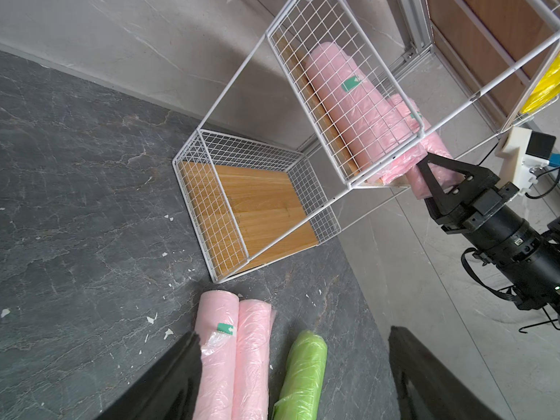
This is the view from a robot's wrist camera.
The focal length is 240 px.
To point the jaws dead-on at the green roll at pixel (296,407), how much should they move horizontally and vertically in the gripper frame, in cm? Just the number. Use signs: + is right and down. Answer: [-0.1, 25.7]
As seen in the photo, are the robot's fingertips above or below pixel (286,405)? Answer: above
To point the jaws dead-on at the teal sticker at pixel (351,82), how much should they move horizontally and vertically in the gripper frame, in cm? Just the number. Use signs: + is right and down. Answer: [5.5, -8.3]
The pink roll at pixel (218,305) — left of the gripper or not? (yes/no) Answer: yes
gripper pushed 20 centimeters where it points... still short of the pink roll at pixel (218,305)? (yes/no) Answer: no
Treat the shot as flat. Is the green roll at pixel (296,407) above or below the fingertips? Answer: below
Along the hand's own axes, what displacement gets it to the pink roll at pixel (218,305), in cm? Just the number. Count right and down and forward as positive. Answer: [-9.3, 14.1, 14.8]
